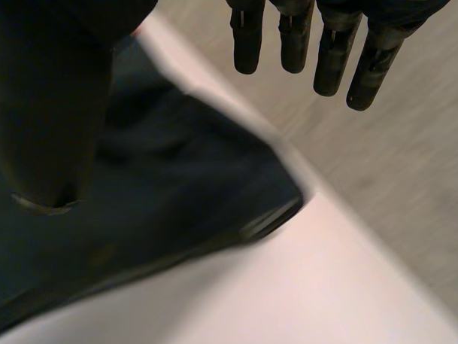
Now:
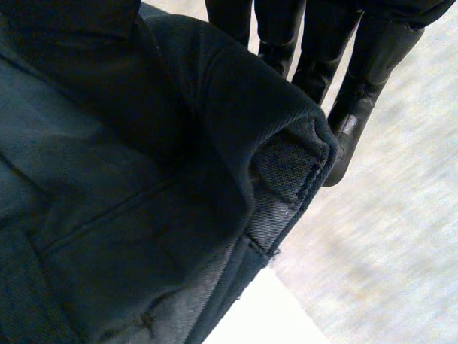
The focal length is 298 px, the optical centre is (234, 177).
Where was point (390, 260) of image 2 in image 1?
out of view
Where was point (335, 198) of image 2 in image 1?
[447, 147]
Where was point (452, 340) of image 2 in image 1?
out of view
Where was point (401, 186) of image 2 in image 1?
out of view
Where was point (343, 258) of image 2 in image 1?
[457, 209]
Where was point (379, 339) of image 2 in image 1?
out of view
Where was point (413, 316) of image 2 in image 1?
out of view
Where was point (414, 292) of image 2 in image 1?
out of view
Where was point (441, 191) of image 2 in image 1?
out of view
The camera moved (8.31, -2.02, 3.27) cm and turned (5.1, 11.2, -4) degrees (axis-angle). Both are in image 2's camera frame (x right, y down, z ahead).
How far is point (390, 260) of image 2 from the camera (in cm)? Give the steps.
In image 1: out of view, so can't triangulate
Estimated depth ≈ 54.0 cm
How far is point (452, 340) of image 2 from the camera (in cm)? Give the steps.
In image 1: out of view, so can't triangulate
Estimated depth ≈ 51.0 cm
